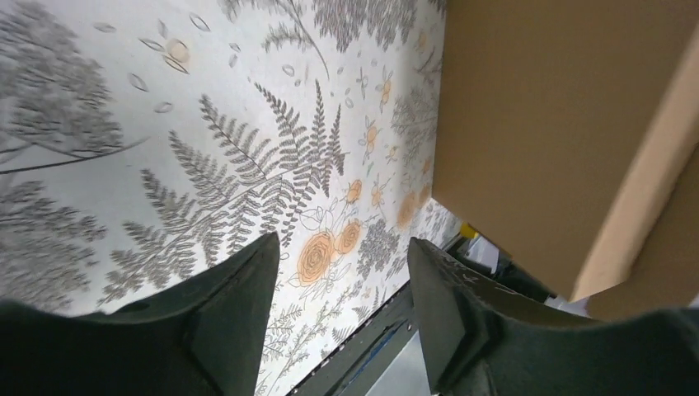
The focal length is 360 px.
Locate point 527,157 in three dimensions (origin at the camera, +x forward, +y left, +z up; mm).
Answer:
(300, -150, 38)

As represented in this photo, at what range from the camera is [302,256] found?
237 mm

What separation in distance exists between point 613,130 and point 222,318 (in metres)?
0.282

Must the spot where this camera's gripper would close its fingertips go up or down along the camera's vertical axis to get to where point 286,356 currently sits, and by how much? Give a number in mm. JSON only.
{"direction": "down", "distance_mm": 94}

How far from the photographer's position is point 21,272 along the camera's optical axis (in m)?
0.111

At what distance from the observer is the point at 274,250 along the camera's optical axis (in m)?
0.146

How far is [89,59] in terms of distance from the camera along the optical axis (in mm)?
109

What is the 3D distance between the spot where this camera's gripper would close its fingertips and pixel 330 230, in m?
0.109

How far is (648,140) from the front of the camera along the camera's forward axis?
0.232 metres

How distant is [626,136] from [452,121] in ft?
0.463

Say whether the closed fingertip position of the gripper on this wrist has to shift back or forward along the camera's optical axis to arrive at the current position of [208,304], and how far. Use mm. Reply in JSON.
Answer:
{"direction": "back", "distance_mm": 70}

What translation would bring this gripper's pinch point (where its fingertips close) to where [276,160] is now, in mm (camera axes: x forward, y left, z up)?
(41, 38, 41)

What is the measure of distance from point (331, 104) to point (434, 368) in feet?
0.513

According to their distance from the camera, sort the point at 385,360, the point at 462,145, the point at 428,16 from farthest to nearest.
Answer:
the point at 385,360, the point at 462,145, the point at 428,16

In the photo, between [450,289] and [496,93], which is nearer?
[450,289]

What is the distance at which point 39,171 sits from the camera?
0.107 metres

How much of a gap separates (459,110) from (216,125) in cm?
24.5

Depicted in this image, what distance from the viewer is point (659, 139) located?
230 millimetres

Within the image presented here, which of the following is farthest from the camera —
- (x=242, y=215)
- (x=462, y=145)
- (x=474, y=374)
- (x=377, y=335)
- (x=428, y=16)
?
(x=377, y=335)

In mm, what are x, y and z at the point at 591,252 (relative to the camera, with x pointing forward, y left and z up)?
(255, -175, -36)

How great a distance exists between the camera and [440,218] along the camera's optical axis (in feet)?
1.579

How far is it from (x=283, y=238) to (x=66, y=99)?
0.425ft

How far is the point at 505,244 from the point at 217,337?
0.974 ft

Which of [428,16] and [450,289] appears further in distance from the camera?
[428,16]

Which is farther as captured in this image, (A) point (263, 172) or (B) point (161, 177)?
(A) point (263, 172)

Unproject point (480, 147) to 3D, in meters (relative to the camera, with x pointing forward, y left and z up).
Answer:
(0.324, -0.118, 0.050)

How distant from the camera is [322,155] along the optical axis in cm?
22.2
